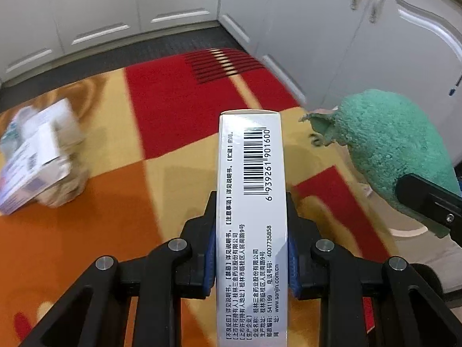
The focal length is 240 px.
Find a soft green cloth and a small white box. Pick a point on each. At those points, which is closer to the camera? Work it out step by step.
Soft green cloth: pixel (390, 139), depth ≈ 11.5 cm
Small white box: pixel (252, 248), depth ≈ 8.5 cm
Depths: 8.5 < 11.5
Closer: small white box
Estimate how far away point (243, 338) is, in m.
0.070
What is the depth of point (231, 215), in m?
0.090
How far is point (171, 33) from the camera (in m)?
1.260
